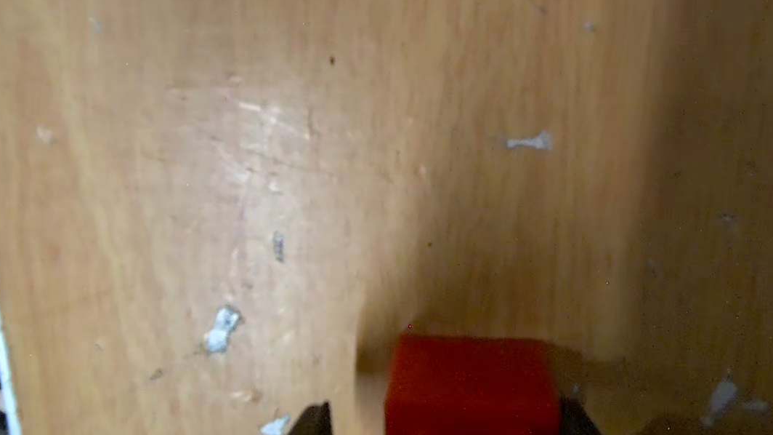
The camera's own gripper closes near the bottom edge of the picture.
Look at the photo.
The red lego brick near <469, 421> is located 1.0 cm from the end effector's fingertips.
